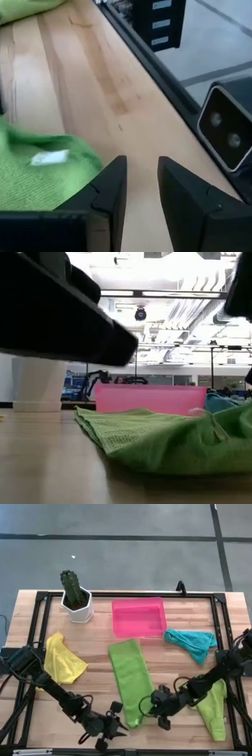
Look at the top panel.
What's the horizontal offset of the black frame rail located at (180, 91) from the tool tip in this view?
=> Right: 4.2cm.
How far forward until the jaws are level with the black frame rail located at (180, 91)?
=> Approx. 11.9cm.
